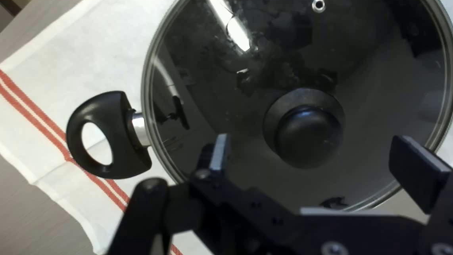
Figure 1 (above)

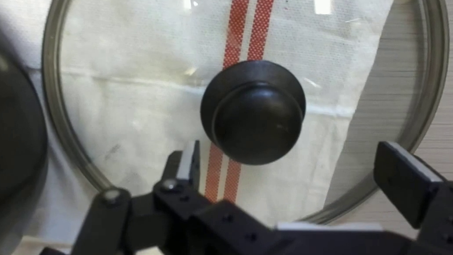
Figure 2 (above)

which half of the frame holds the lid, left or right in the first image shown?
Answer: right
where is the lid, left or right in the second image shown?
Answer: left
